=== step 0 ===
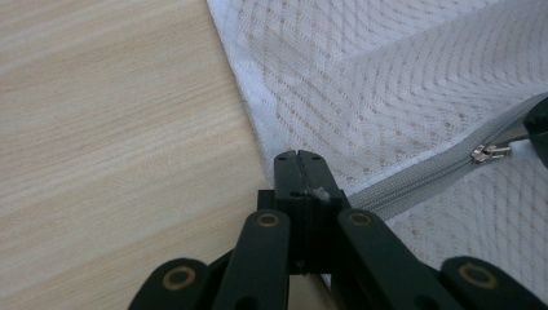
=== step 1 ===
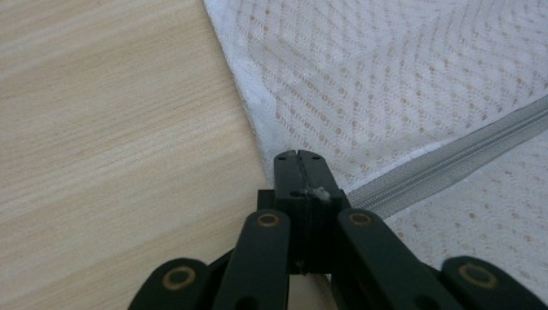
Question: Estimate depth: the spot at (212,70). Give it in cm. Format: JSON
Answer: {"value_cm": 12.2}

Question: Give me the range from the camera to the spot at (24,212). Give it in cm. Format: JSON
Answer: {"value_cm": 10.5}

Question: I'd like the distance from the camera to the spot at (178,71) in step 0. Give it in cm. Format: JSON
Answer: {"value_cm": 12.0}

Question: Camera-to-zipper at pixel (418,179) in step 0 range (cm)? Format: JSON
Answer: {"value_cm": 10.1}

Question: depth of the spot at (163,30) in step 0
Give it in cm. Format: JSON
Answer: {"value_cm": 12.2}

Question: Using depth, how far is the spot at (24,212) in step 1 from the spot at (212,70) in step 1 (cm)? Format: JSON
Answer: {"value_cm": 9.1}

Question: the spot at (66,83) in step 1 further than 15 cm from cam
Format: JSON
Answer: {"value": false}

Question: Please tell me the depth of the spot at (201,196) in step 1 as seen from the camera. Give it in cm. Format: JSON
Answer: {"value_cm": 11.1}

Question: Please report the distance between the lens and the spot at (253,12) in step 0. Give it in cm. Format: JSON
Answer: {"value_cm": 12.6}

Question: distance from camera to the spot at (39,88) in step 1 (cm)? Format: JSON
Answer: {"value_cm": 11.3}

